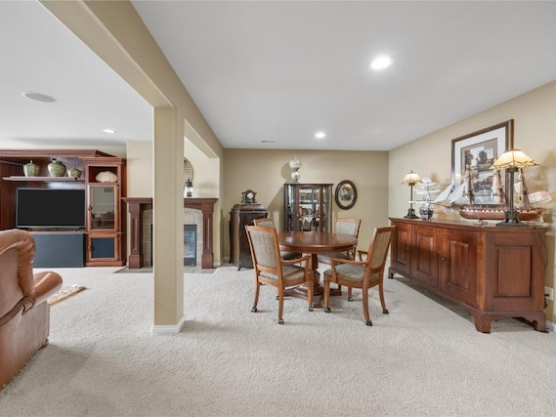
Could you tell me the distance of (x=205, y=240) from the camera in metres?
4.54

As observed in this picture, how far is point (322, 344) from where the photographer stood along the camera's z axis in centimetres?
204

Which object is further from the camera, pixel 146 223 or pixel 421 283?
pixel 146 223

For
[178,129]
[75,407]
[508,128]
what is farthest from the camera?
[508,128]

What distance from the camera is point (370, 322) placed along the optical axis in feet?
7.76

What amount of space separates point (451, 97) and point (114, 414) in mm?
3901

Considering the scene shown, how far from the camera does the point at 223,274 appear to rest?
4.04 m

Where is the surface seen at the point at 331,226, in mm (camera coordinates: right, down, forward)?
(1116, 367, 5101)

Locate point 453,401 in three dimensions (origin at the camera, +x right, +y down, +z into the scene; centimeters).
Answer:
(104, 115, 146)

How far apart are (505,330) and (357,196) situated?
11.2 feet

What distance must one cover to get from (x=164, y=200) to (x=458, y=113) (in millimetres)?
3671

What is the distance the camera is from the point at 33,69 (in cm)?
211

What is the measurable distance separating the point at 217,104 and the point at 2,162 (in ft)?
15.4

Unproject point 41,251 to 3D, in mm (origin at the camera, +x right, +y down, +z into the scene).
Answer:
(-4319, 783, 4341)

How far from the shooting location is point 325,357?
1.86m

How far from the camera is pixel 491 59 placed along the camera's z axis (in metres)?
1.99

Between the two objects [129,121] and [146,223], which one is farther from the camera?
[146,223]

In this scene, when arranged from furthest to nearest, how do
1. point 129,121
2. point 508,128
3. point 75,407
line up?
point 129,121
point 508,128
point 75,407

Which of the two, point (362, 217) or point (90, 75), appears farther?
point (362, 217)

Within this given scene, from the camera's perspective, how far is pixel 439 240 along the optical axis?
9.29 feet

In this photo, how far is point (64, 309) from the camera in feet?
8.82

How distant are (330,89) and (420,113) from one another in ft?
4.85

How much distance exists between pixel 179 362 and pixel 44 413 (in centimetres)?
73
